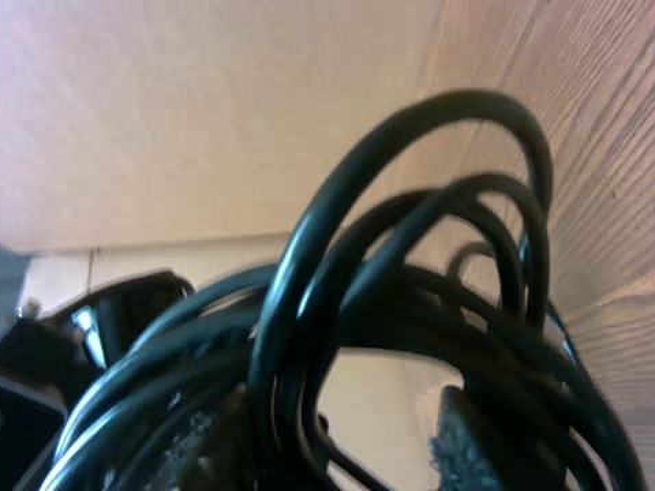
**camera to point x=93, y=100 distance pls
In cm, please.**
I'd estimate 56 centimeters.

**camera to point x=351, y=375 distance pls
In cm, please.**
It's 92 centimeters away.

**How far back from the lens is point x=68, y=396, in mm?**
157 millimeters or so.

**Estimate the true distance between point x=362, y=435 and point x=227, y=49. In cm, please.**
About 73 centimeters apart.

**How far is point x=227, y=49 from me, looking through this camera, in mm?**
Close to 519 millimeters.

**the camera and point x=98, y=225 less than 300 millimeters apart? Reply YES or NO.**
NO

